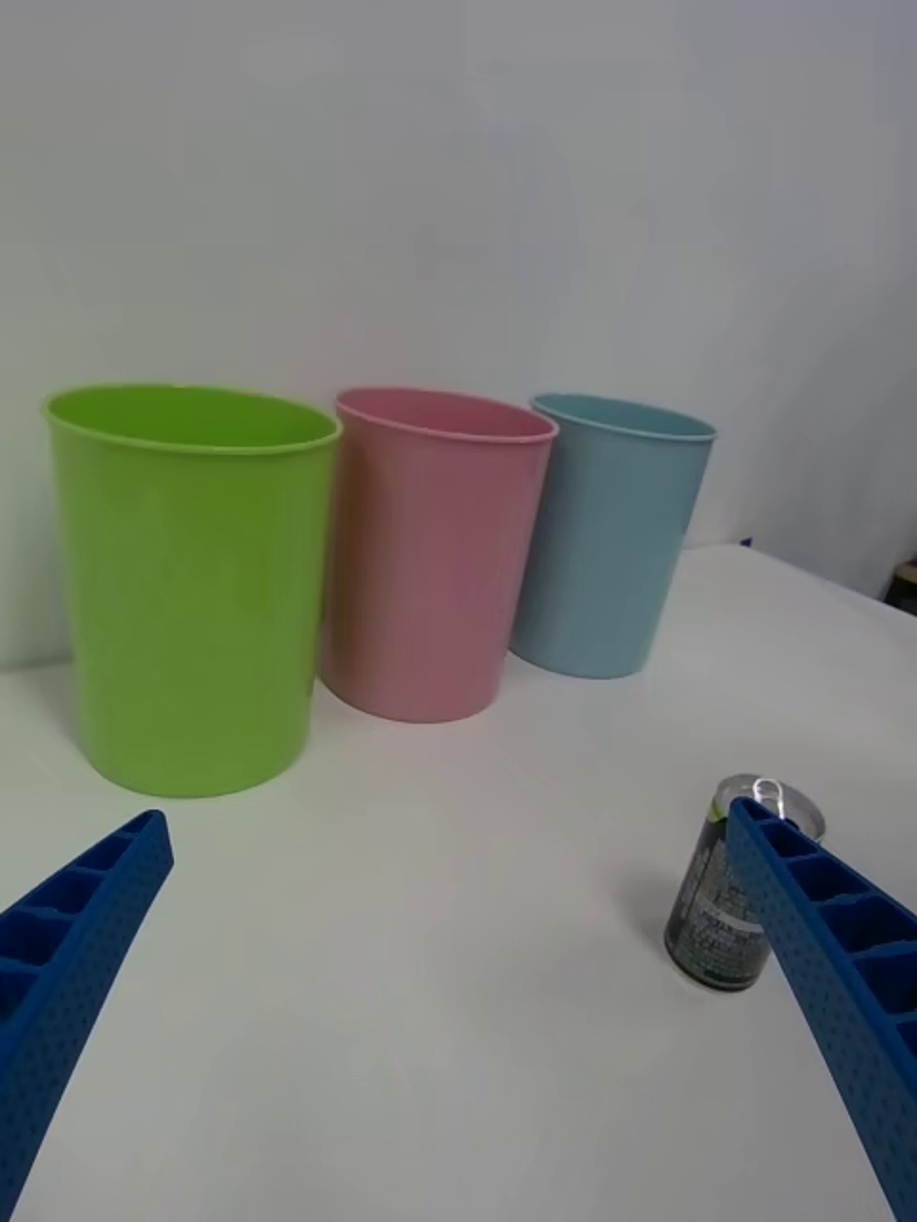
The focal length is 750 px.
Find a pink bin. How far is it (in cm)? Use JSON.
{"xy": [430, 550], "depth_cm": 48.9}
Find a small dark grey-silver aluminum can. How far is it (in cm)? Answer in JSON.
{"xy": [723, 915], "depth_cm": 35.2}
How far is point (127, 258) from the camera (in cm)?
46.7
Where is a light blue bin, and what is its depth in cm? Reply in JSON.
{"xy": [608, 537], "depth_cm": 58.8}
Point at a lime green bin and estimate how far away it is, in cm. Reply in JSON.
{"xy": [188, 583], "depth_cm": 39.0}
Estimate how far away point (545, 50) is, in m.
0.570
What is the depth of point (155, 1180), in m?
0.268
